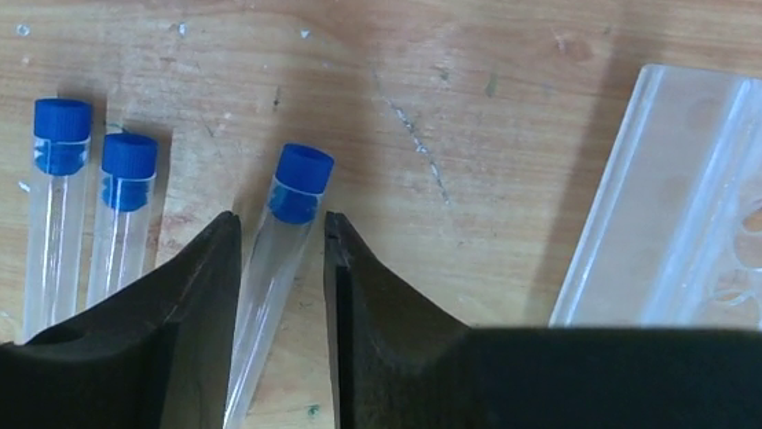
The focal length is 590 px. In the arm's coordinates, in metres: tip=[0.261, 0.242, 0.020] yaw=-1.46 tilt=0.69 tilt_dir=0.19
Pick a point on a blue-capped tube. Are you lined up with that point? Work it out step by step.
Blue-capped tube: at (57, 184)
Going straight down, the gripper lands at: (281, 230)
Offset right in the image: about -0.058 m
Offset up in the image: about 0.011 m
Image right, in the arm's axes = (cos(yaw), sin(yaw)) = (cos(-1.46), sin(-1.46)) = (0.111, -0.994)
Image up, in the arm's axes = (-sin(yaw), cos(yaw)) = (0.994, 0.111)
Move = offset right * image right + offset up * image up = -0.058 * (0.111, -0.994) + 0.011 * (0.994, 0.111) = (0.004, 0.059) m
Goal = tip + move = (0.261, 0.242) + (0.004, 0.059) = (0.265, 0.301) m
Distance to move = sqrt(0.004^2 + 0.059^2) = 0.059 m
Lined up (within 0.02 m)? 0.059 >= 0.02, so no
